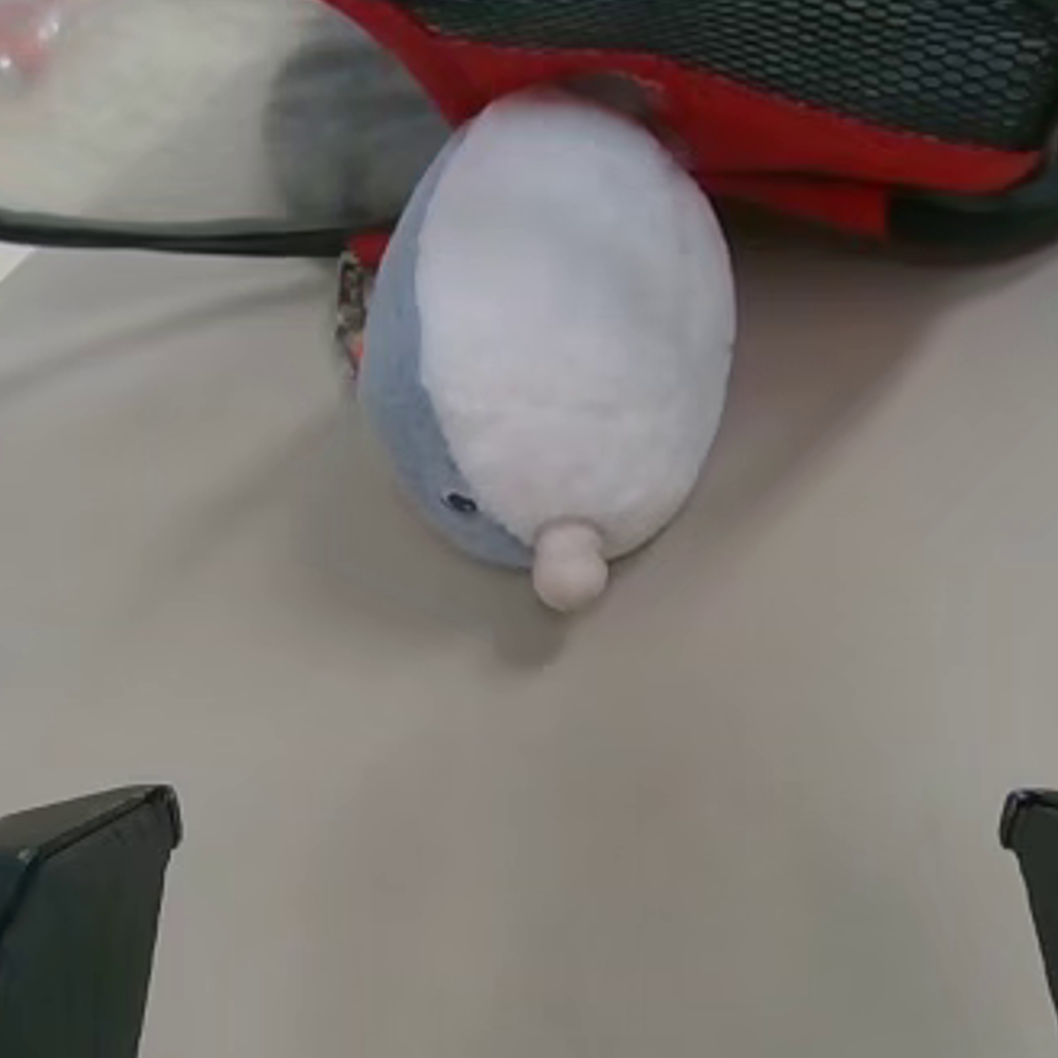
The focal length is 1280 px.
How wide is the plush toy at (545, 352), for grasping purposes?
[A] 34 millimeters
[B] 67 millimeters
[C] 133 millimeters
[B] 67 millimeters

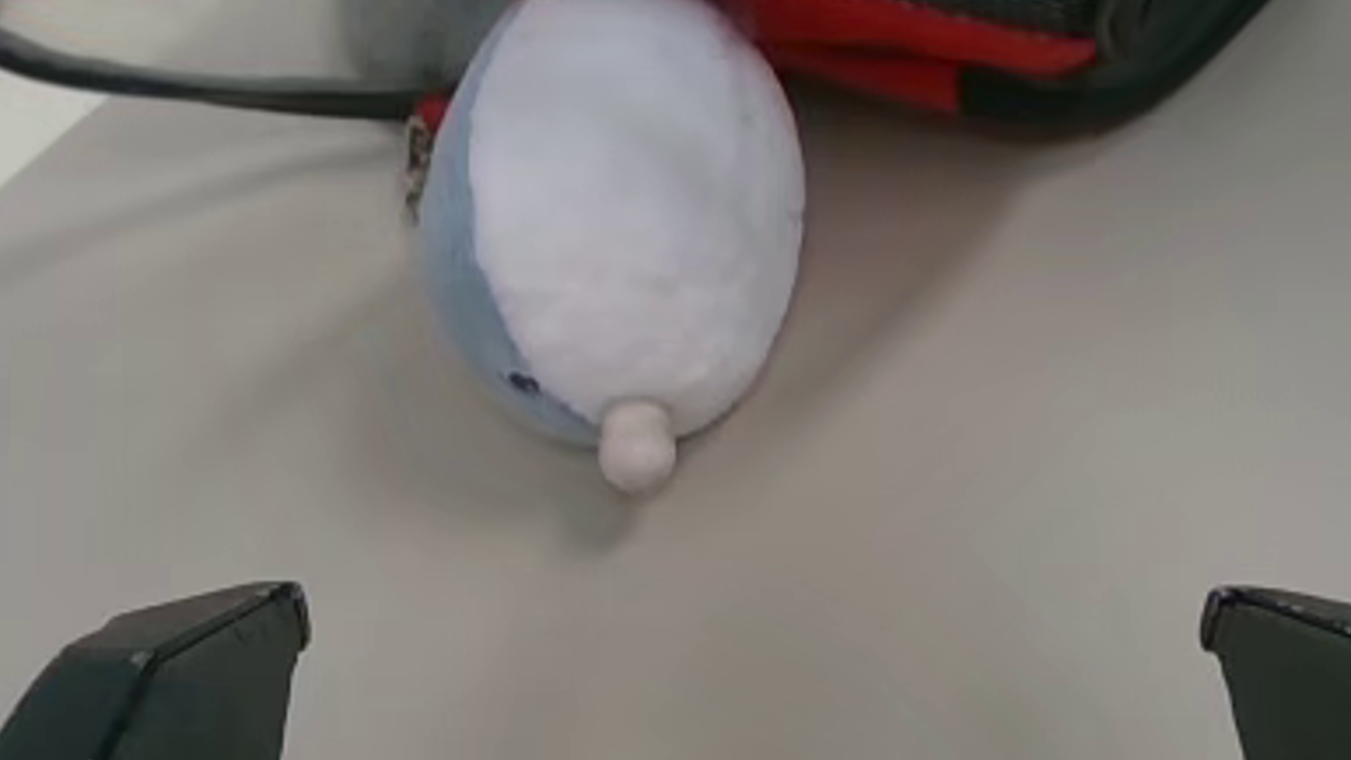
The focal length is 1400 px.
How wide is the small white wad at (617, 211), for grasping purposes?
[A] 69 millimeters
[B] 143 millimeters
[A] 69 millimeters

